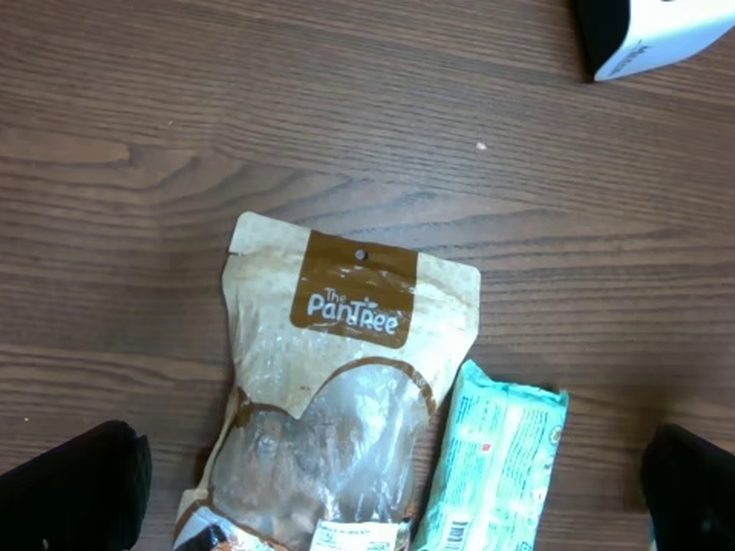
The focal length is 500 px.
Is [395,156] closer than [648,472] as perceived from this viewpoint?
No

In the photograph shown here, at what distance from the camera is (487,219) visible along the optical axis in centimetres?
32.9

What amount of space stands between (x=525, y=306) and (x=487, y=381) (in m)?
0.06

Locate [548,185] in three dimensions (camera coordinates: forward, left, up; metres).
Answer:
(0.335, -0.124, 0.061)

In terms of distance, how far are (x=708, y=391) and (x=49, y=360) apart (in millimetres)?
439

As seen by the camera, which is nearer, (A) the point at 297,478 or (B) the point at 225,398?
(A) the point at 297,478

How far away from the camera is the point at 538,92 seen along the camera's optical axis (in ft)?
1.09

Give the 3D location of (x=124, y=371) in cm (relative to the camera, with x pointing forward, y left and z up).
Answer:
(29.7, 14.3, -5.7)

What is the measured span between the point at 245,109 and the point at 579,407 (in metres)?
0.30

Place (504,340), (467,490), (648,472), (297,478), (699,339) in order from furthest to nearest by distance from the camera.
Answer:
(699,339)
(504,340)
(467,490)
(297,478)
(648,472)

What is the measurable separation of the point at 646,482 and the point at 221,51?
31.1 cm

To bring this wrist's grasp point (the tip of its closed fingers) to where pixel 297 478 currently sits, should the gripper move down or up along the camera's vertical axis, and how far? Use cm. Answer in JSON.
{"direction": "down", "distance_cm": 7.9}

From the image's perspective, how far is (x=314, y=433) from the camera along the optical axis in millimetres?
279

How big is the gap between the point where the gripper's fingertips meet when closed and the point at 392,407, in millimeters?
202

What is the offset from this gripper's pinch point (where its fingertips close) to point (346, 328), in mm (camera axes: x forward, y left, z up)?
(189, 13, 4)

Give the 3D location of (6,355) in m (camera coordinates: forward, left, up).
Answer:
(0.287, 0.206, -0.046)

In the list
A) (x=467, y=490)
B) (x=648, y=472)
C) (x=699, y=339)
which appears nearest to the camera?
(x=648, y=472)

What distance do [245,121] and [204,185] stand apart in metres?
0.05

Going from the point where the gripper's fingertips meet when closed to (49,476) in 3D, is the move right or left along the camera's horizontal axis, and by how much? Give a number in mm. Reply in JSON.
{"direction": "left", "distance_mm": 47}

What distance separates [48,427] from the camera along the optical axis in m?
0.29

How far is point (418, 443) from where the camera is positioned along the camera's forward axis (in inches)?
12.55

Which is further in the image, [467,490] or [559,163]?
[559,163]

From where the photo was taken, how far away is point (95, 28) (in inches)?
11.62

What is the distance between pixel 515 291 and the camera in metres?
0.33

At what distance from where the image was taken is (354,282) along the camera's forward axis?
0.29 metres

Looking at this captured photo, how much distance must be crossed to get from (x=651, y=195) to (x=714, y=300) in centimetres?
9.2

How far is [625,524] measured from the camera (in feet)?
1.13
